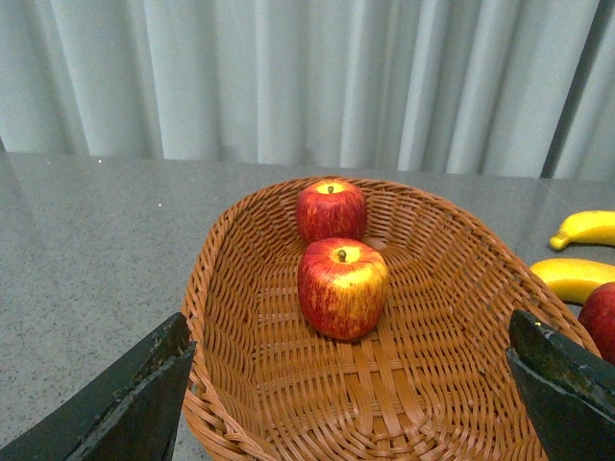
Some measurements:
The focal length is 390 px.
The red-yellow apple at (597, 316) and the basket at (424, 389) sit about fourteen centimetres from each other.
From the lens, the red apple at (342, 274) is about twenty-seven centimetres away.
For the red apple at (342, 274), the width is six centimetres.
